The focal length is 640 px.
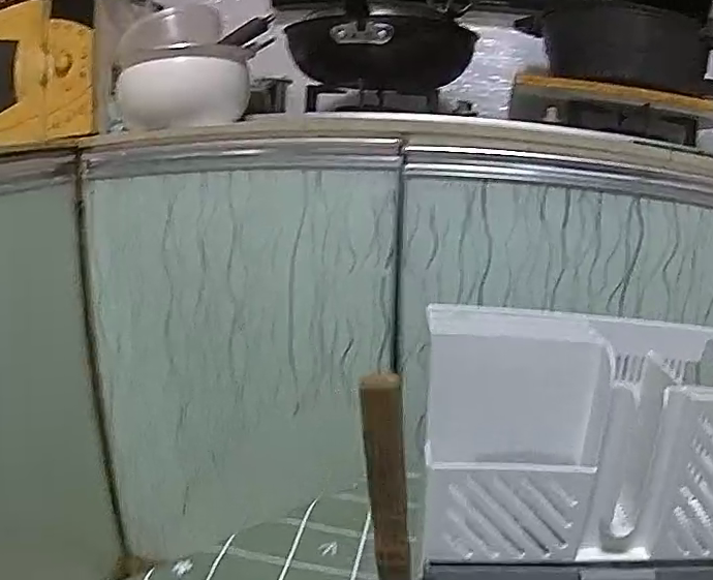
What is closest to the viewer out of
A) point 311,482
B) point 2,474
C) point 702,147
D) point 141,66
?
point 2,474

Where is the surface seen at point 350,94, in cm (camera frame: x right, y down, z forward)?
(-1.3, -35.8, 111.8)

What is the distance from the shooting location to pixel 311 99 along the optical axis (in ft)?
3.60

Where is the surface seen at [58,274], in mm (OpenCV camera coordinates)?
(-410, -41, 818)

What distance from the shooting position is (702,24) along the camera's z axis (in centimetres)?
86.2

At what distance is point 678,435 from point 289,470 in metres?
0.64

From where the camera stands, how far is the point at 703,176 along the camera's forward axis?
0.70 m

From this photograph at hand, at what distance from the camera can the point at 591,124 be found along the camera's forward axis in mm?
1018

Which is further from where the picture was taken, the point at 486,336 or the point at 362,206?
the point at 362,206

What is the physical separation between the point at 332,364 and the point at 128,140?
16.56 inches

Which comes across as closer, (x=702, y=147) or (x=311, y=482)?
(x=311, y=482)

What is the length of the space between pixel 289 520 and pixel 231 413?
425mm

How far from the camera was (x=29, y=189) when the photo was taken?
74.4cm

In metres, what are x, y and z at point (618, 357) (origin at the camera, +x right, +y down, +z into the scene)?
(0.181, 0.040, 0.414)

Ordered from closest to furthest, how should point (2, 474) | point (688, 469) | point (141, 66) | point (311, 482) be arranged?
point (688, 469) → point (2, 474) → point (141, 66) → point (311, 482)

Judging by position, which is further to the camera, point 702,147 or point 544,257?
point 702,147

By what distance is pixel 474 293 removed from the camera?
2.575 ft

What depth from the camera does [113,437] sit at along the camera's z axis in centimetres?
93.0

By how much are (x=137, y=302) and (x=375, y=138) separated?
1.302ft

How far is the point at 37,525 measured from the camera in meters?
0.75

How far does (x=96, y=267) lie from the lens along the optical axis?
2.858 ft

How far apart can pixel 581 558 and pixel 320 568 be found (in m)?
0.18

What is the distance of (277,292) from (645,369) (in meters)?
0.52
